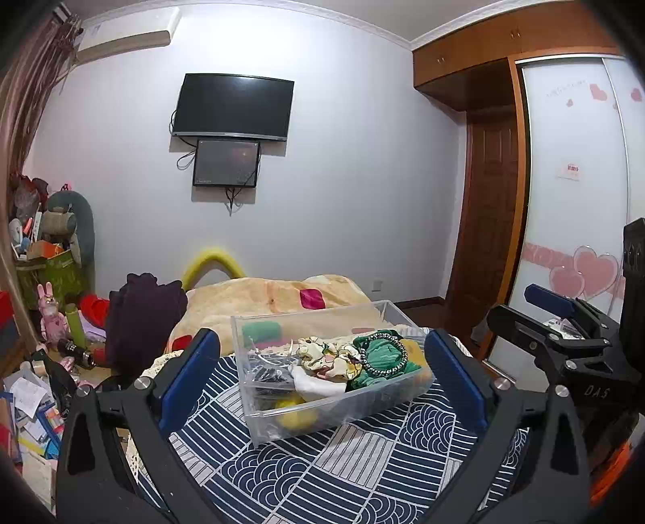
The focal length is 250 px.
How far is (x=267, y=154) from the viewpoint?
1.463 metres

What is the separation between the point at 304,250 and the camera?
1.738 metres

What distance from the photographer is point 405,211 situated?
1.976 meters

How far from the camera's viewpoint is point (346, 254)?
1.875m

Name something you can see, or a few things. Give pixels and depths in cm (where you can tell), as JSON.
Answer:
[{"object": "dark garment", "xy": [141, 319], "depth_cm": 58.6}, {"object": "white cloth", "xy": [315, 385], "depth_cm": 23.8}, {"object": "beaded band", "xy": [386, 359]}, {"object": "navy patterned bedspread", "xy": [342, 476]}, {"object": "wardrobe", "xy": [572, 202]}, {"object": "clear plastic bin", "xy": [282, 419]}]

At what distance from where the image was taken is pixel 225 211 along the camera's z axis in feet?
4.805

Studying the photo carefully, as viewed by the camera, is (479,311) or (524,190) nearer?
(524,190)

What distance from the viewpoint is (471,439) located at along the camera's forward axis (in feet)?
0.719

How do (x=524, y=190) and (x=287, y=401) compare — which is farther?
(x=524, y=190)

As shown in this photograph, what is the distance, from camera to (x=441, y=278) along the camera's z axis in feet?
7.832

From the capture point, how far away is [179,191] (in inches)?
51.81

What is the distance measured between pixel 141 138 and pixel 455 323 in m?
2.947

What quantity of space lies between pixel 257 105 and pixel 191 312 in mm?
1277

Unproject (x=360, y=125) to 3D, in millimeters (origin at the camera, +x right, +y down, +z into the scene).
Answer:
(281, -1007, 1631)

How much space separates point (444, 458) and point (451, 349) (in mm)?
247

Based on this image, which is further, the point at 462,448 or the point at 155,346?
the point at 155,346

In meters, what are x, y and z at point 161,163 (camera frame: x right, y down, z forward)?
(-0.999, -0.603, 1.218)

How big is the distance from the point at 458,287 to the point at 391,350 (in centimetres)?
227.1
